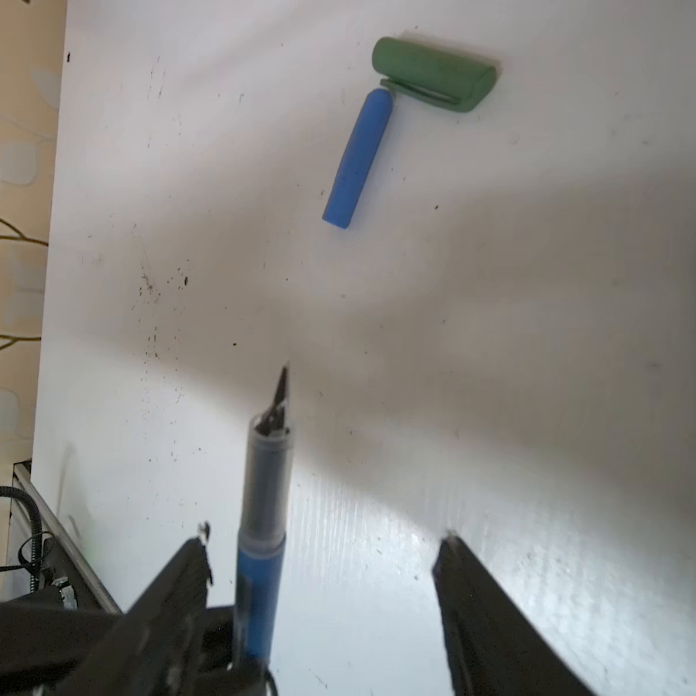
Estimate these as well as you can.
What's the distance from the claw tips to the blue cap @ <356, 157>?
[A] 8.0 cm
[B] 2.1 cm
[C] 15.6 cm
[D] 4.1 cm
[C]
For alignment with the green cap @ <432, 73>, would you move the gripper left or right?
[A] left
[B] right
[B]
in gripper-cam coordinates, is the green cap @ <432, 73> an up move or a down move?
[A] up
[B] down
[A]
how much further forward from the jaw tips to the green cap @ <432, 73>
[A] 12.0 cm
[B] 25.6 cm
[A]
